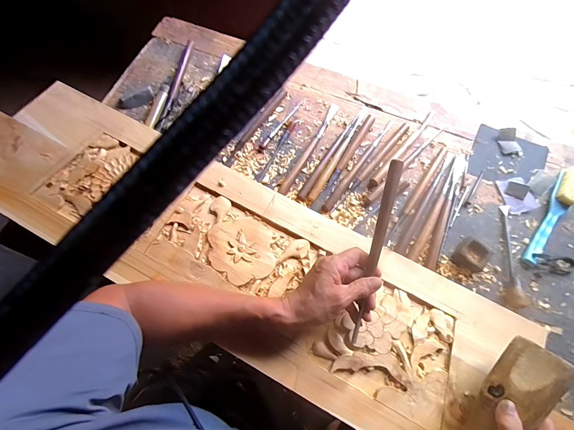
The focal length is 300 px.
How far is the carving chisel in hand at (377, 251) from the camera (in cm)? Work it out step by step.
Opposite edges: (399, 160), (350, 342)
Actual size ≈ 26.2 cm
Size in the image = √((399 - 350)² + (342 - 160)²) = 188 px
Distance = focal length × actual size / size in the image = 300 × 26.2 / 188 = 41.8 cm
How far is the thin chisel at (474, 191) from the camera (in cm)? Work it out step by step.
Opposite edges: (482, 170), (465, 207)
Actual size ≈ 8.0 cm
Size in the image = √((482 - 465)² + (207 - 170)²) = 41 px
Distance = focal length × actual size / size in the image = 300 × 8.0 / 41 = 58.5 cm
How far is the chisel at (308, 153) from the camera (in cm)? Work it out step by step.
Opposite edges: (335, 105), (281, 193)
Actual size ≈ 21.2 cm
Size in the image = √((335 - 281)² + (193 - 105)²) = 103 px
Distance = focal length × actual size / size in the image = 300 × 21.2 / 103 = 61.7 cm
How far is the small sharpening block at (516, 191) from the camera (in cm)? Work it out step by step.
Opposite edges: (507, 185), (527, 193)
Actual size ≈ 4.3 cm
Size in the image = √((527 - 507)² + (193 - 185)²) = 22 px
Distance = focal length × actual size / size in the image = 300 × 4.3 / 22 = 58.6 cm
